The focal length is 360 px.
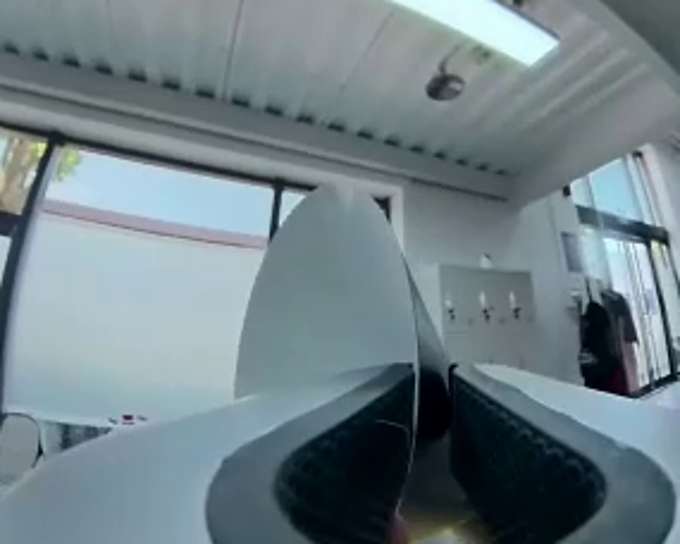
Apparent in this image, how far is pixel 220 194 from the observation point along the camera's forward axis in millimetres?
2622

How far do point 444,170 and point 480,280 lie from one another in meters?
1.099

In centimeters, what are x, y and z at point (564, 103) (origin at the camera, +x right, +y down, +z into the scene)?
(155.6, -115.3, 200.7)

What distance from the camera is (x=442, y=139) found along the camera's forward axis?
261.3 cm

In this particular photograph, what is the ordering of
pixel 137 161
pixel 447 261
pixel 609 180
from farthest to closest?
pixel 609 180
pixel 447 261
pixel 137 161

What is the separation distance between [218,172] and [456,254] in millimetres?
1983

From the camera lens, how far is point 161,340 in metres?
2.309

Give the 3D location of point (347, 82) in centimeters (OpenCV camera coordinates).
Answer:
(0.7, -116.4, 204.1)

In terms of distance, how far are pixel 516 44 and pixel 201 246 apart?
2280mm

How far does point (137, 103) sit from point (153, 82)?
18.8 cm

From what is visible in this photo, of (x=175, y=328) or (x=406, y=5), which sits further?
(x=175, y=328)

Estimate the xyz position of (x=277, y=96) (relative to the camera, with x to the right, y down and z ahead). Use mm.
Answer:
(-452, -1138, 2235)

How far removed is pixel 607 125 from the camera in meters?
2.051

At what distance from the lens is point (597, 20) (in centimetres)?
108.5

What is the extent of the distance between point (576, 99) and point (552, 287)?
1924mm

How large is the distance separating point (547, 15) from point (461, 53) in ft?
1.733

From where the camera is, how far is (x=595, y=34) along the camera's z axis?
4.484ft

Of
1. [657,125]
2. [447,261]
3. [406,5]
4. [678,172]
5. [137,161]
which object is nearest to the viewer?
[406,5]

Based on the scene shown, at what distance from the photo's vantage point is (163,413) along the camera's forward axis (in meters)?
2.227

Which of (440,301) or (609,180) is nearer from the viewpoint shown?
(440,301)

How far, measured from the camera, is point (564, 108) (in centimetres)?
205.4

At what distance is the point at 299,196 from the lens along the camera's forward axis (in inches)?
110.68

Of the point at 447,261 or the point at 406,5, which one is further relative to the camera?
the point at 447,261
